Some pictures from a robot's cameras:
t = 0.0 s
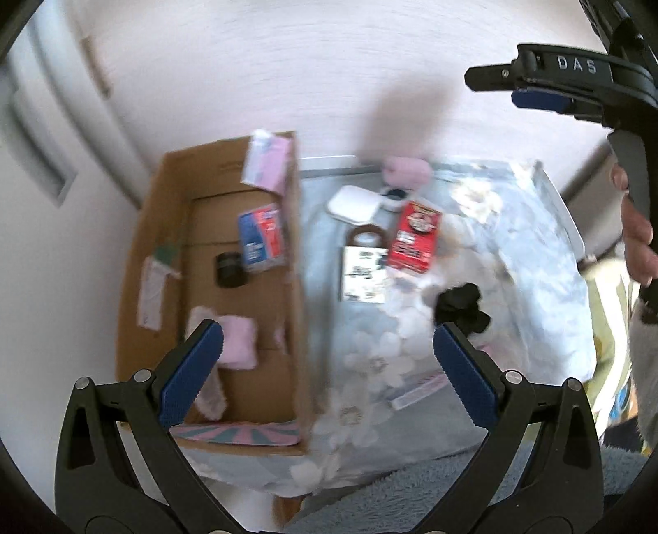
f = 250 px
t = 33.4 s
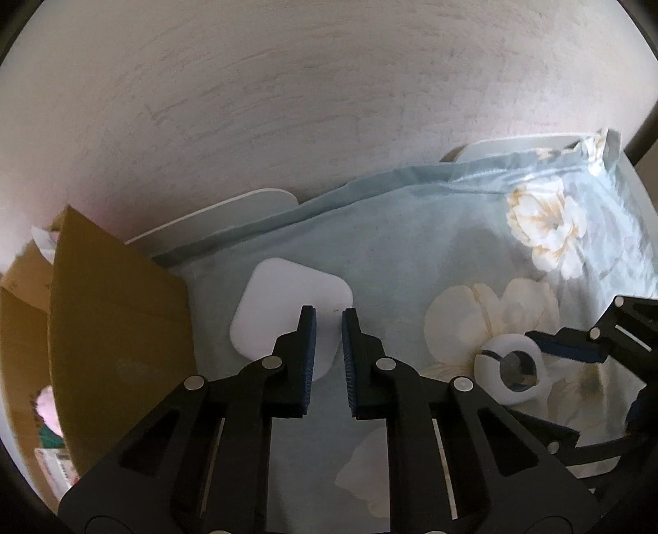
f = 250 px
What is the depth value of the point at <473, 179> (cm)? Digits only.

21.3

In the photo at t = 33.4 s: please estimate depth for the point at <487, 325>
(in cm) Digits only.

16.6

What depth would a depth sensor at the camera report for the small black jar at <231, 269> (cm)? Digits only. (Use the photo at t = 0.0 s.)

28.8

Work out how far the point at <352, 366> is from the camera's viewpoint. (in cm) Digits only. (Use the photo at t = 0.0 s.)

27.0

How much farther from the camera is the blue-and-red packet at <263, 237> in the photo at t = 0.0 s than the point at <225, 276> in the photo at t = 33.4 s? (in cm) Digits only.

10.3

